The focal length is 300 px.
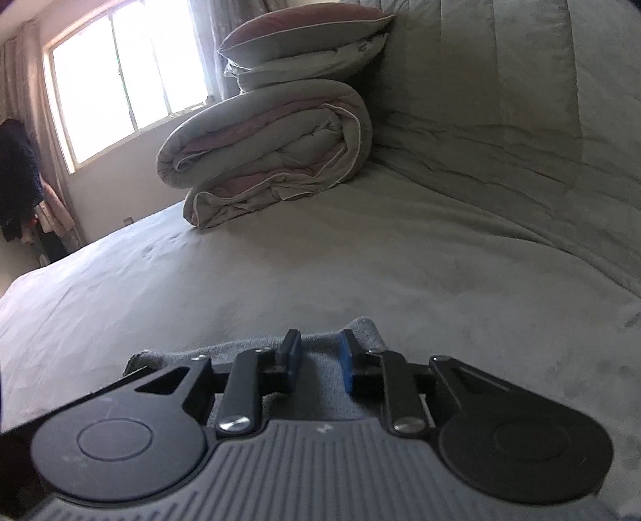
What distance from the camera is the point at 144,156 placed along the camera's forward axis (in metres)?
1.778

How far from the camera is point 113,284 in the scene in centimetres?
52.1

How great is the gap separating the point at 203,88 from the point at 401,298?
2.261m

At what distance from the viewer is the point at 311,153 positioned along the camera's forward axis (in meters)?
0.650

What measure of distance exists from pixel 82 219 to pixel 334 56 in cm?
226.1

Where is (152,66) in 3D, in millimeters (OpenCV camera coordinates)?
(-1293, -1516, 1589)

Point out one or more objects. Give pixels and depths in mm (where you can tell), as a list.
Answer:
- bright window (120,81)
- pillow (299,33): 515 mm

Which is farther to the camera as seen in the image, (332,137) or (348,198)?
(332,137)

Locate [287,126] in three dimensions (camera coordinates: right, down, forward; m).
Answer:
(-0.081, -0.314, 0.614)

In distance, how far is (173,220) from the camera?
82.8 cm

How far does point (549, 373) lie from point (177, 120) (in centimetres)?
230.3

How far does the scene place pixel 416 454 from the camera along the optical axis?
0.046 m

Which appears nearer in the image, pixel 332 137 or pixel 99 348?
pixel 99 348

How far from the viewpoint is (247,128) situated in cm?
60.9

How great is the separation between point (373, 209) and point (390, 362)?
382 millimetres

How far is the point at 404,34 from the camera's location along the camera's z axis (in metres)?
0.494

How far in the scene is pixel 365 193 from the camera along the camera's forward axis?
517 mm

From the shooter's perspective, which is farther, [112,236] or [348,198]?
[112,236]
